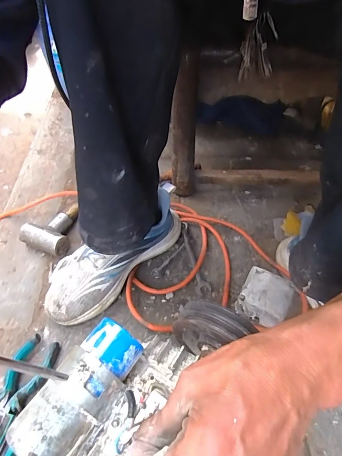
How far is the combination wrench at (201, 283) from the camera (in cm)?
58.1
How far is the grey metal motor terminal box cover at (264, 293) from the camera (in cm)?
50.7
